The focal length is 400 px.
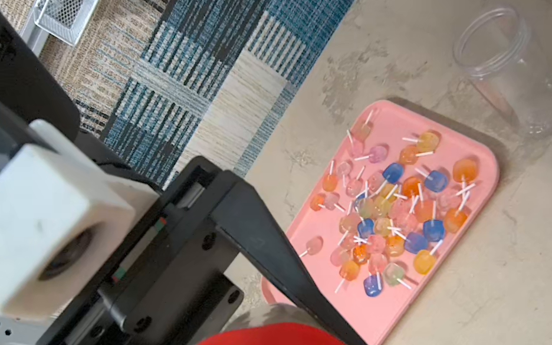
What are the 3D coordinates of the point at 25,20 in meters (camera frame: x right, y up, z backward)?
(-0.367, 0.204, -0.597)

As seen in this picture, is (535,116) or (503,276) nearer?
(503,276)

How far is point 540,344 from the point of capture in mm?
312

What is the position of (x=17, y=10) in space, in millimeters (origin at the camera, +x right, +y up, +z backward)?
(-374, 216, -590)

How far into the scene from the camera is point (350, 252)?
489 mm

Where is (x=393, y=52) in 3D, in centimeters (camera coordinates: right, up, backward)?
(16.5, 15.5, -58.0)

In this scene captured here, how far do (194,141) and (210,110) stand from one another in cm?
6.5

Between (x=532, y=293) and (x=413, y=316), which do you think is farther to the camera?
(x=413, y=316)

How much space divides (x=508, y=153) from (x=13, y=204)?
0.421 metres

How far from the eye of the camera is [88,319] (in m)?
0.152

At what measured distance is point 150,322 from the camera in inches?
6.24

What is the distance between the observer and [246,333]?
3.59 inches

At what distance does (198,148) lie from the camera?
789mm

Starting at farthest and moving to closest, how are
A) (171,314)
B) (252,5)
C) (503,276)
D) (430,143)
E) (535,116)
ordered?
(252,5) → (430,143) → (535,116) → (503,276) → (171,314)

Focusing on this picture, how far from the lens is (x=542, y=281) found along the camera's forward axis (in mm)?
329

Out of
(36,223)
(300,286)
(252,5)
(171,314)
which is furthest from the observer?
(252,5)

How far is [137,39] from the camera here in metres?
0.666

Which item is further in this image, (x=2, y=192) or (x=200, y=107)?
(x=200, y=107)

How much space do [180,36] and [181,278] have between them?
597mm

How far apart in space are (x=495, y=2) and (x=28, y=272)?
1.775ft

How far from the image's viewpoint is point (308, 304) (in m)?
0.136

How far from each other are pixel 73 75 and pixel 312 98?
391mm

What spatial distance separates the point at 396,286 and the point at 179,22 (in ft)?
1.702
